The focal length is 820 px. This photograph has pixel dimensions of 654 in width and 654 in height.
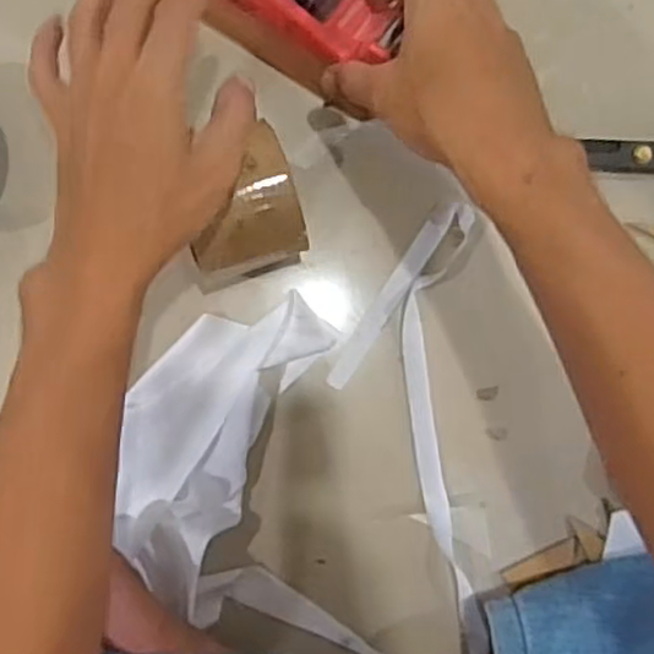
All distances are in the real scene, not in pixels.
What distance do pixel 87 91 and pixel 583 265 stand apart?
238 millimetres

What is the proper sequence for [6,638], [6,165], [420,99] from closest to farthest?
1. [6,638]
2. [420,99]
3. [6,165]

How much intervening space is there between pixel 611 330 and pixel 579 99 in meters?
0.264

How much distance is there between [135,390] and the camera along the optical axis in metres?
0.513

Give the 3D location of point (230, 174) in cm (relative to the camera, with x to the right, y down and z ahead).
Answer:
(-4.6, -7.3, 38.2)

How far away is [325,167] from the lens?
53.8cm

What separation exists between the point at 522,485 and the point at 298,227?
0.223m

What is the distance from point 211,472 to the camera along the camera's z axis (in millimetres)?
515

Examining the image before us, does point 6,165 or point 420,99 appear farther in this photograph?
point 6,165

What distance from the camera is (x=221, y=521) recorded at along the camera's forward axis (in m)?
0.518

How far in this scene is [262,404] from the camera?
1.734ft

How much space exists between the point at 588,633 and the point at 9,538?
1.028 feet

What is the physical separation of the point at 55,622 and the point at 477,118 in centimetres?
28.5

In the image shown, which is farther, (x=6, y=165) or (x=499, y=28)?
(x=6, y=165)

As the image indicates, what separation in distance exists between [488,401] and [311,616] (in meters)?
0.174

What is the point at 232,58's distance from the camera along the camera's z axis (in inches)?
21.29

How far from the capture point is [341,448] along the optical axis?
0.536 m

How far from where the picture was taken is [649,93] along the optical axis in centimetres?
56.3

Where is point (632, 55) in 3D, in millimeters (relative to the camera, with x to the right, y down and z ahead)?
(211, -190, 567)

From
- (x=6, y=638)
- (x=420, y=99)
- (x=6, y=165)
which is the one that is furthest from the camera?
(x=6, y=165)

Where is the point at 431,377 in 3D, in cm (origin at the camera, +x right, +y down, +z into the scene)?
(6.6, 3.0, 54.1)

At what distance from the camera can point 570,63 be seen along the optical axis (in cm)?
56.5
